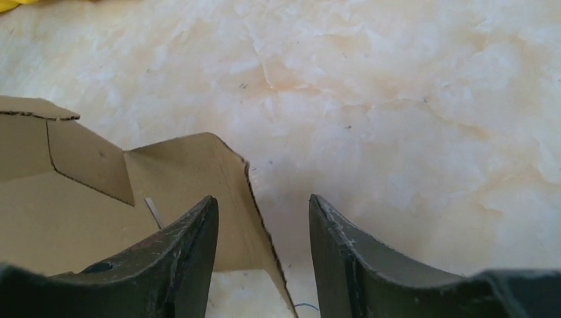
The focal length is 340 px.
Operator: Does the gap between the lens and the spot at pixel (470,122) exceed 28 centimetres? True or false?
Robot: False.
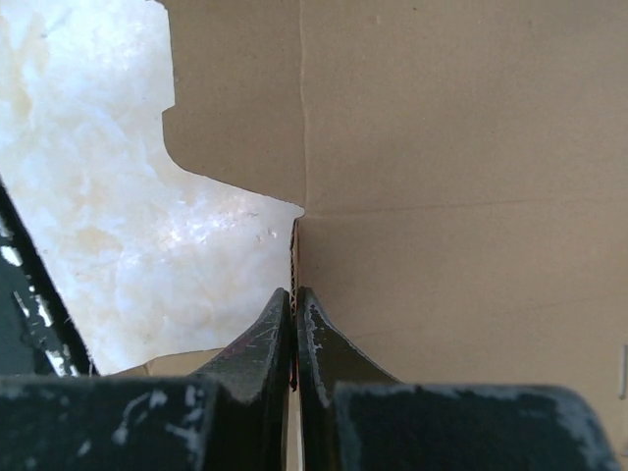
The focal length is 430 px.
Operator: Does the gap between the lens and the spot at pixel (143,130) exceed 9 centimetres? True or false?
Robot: True.
